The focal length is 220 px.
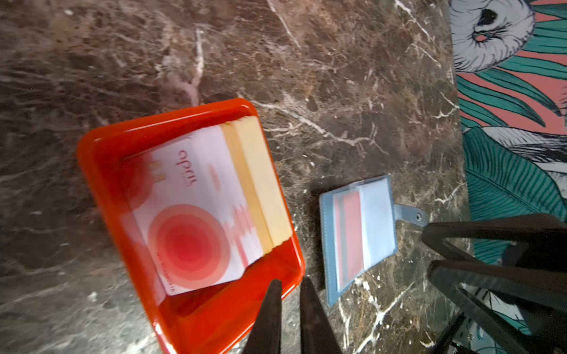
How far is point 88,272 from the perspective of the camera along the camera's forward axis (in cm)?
13.2

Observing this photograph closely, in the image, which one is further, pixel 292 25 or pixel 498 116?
pixel 498 116

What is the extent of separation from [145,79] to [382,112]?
29.9cm

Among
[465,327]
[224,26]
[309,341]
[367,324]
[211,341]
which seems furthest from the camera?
[465,327]

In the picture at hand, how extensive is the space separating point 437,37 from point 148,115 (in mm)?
594

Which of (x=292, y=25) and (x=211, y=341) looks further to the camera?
(x=292, y=25)

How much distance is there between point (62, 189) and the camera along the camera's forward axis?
0.126 meters

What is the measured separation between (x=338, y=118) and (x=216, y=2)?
0.544ft

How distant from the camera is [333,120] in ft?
0.845

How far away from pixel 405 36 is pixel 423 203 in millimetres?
281

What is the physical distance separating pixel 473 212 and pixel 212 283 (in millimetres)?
722

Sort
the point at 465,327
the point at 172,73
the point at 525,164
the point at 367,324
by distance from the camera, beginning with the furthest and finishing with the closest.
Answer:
the point at 525,164
the point at 465,327
the point at 367,324
the point at 172,73

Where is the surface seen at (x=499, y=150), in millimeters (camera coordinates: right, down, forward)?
(544, -64, 536)

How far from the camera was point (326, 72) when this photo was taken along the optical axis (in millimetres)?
252

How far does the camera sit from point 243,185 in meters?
0.145

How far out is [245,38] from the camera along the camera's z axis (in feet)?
0.632

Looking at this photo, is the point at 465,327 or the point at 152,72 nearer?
the point at 152,72

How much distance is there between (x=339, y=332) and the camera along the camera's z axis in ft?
0.838

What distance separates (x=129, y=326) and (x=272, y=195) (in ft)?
0.378

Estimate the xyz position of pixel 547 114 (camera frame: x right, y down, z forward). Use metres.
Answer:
(0.587, -0.129, 0.465)

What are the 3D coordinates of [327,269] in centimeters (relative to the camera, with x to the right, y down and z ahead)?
(4.5, 8.6, 22.5)

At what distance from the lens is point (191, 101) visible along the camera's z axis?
0.545 feet

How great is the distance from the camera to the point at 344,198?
23.9cm
